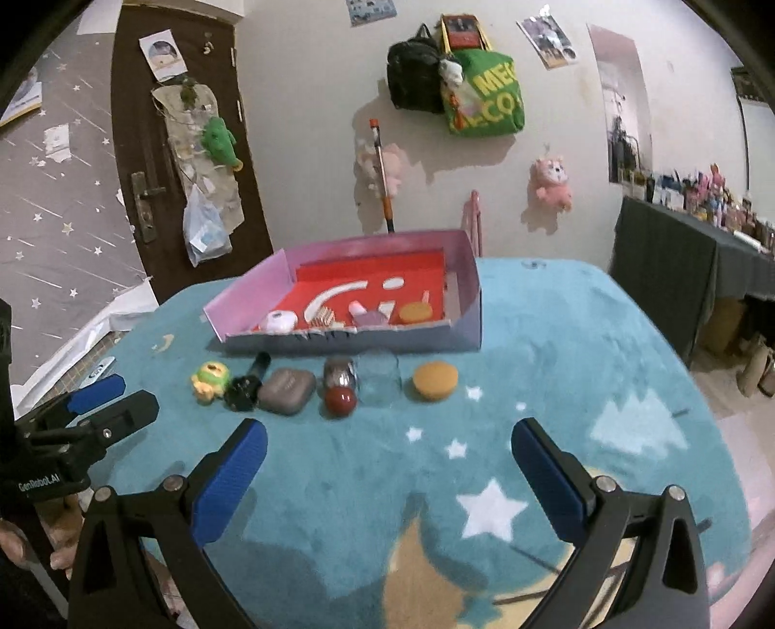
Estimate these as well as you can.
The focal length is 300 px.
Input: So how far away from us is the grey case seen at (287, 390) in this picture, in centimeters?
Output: 25.0 centimeters.
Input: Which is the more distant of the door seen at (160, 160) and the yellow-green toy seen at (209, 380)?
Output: The door.
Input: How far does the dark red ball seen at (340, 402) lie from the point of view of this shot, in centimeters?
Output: 22.9 centimeters.
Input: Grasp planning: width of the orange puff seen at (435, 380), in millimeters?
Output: 39 millimeters.
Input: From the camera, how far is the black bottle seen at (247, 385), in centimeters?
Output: 26.1 centimeters.
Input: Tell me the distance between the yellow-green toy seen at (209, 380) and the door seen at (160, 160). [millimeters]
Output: 1038 millimeters.
